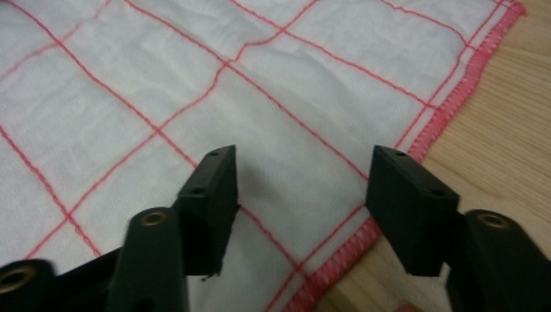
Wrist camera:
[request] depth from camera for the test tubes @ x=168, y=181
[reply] No test tubes in this image.
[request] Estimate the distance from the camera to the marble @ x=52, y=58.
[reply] Not visible.
[request] Find the cloth and give the pixel.
[reply] x=195, y=83
[request] How far away from the viewer does the spot at x=373, y=90 sit?
[reply] ~132mm.
